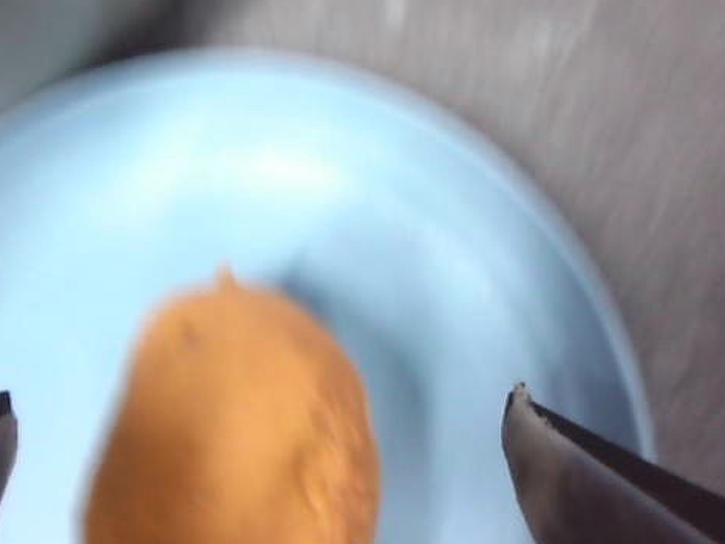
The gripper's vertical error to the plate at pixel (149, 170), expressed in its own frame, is 2.9cm up.
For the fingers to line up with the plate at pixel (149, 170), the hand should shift 3.2cm to the left.
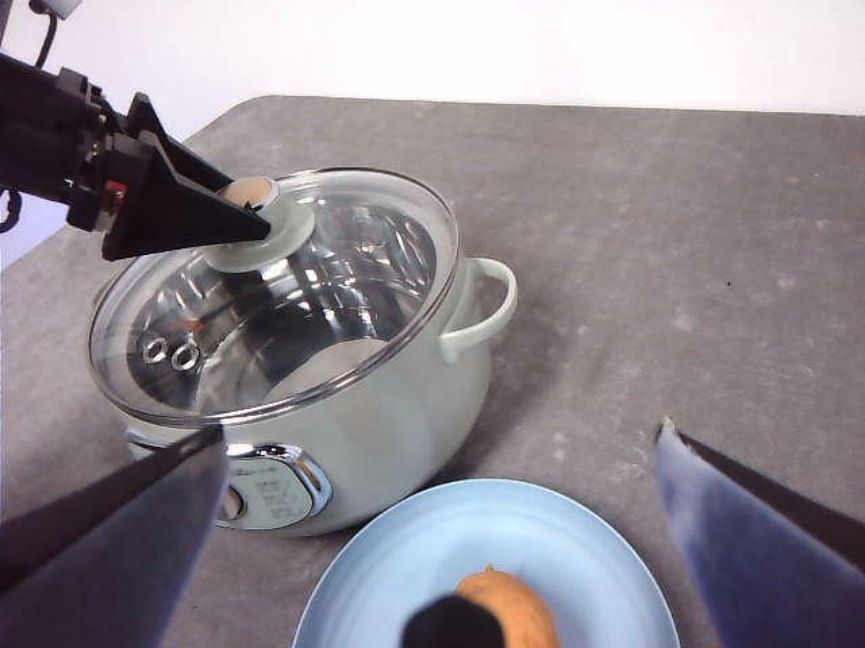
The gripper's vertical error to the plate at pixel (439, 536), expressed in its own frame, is 18.7cm down.
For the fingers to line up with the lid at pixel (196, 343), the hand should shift 17.5cm to the left.
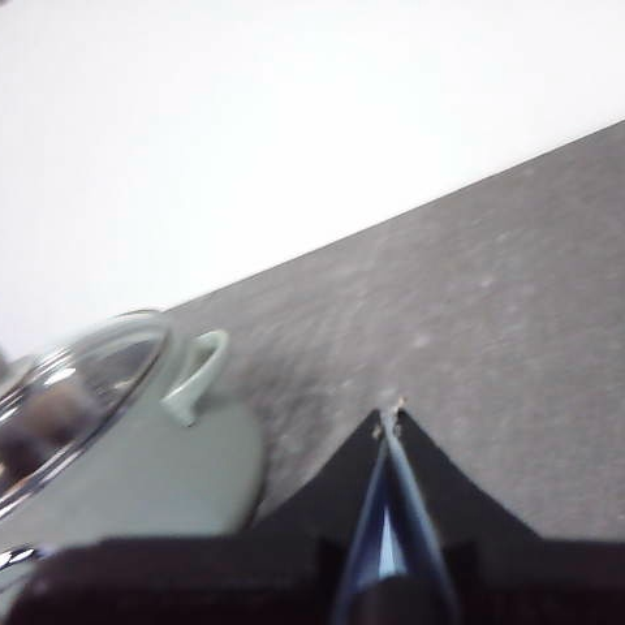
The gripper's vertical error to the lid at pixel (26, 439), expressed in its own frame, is 19.4cm down.
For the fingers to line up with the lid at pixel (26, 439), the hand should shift 28.7cm to the left.
